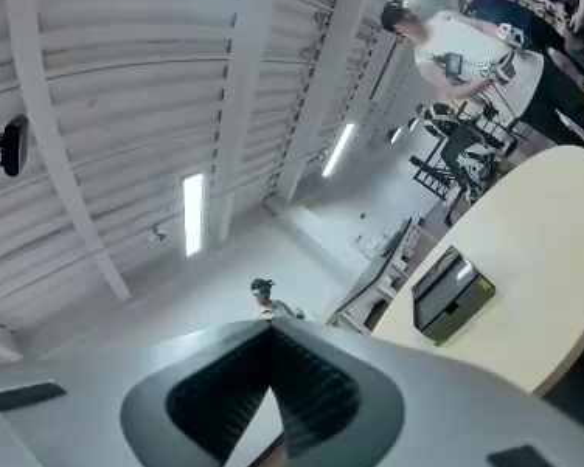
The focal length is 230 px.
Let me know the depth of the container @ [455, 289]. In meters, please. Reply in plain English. The container @ [455, 289] sits about 0.51 m away.
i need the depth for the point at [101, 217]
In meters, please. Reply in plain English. Maybe 1.89 m.
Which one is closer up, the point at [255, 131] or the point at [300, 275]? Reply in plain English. Closer: the point at [255, 131]
